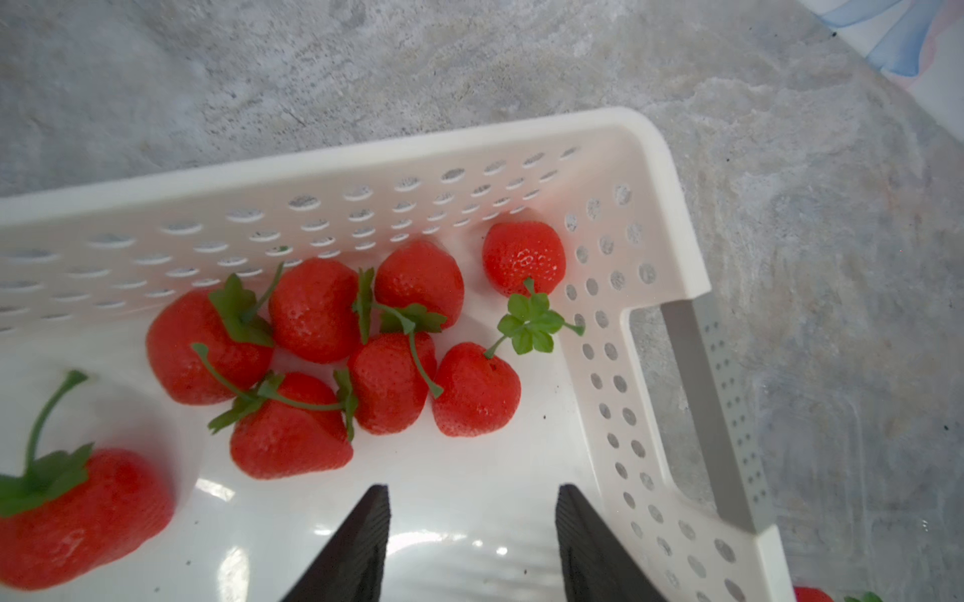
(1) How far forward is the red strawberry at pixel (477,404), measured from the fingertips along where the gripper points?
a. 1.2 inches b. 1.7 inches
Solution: b
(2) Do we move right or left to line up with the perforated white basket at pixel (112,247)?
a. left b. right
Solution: a
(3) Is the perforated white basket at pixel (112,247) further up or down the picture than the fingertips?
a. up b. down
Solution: a
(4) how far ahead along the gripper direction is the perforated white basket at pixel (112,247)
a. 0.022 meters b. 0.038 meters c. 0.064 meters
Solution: a
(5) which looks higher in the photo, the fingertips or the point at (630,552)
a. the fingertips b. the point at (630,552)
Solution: a
